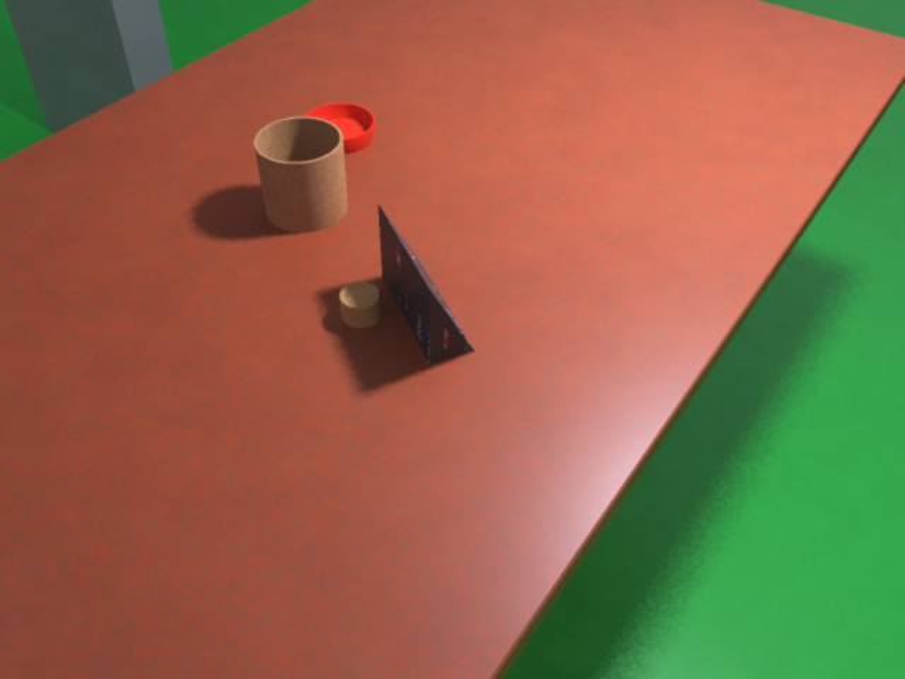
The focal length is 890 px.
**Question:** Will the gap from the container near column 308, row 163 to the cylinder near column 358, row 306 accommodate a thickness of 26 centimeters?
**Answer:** no

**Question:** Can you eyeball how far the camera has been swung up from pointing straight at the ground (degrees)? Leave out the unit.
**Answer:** 46

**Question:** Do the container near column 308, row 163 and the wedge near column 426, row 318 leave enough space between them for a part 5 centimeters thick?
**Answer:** yes

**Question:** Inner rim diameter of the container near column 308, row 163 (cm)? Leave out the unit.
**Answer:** 8

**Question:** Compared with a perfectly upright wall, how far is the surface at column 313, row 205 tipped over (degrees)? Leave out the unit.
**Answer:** 1

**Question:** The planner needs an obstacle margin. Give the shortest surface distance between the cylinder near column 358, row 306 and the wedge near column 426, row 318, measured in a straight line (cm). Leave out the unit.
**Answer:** 2

